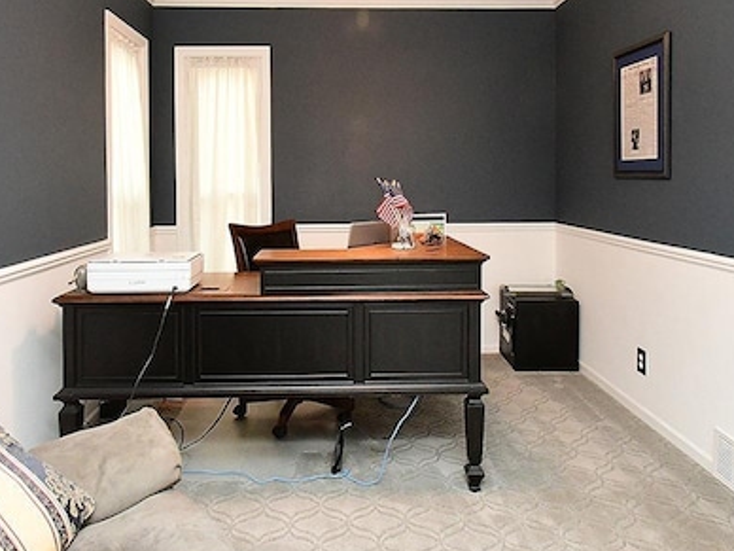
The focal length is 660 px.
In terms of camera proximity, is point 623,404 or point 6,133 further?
point 623,404

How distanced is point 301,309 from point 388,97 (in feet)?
8.64

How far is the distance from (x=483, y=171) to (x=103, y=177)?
2745 mm

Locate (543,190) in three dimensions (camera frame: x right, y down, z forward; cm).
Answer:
(138, -67, 508)

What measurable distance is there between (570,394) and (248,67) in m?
3.23

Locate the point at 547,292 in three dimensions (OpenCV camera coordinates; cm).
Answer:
(129, 11, 474)

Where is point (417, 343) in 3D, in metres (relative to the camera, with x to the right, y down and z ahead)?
(0.21, 0.28, 2.81)

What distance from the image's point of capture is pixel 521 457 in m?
3.20

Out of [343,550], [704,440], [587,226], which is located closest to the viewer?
[343,550]

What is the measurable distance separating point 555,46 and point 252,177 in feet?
8.33

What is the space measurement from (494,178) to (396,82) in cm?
106

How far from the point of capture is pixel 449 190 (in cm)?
504

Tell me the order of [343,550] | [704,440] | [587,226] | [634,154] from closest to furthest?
[343,550], [704,440], [634,154], [587,226]

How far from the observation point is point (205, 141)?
16.2 ft

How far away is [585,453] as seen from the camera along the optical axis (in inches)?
128

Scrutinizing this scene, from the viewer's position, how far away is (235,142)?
16.2 feet

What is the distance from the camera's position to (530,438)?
3.43m

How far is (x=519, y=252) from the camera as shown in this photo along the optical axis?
509 centimetres

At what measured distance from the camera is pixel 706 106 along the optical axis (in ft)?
9.65

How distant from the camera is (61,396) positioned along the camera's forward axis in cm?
279

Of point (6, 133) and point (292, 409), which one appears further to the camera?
point (292, 409)

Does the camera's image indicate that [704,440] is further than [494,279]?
No

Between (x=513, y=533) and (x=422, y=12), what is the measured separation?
3.73m
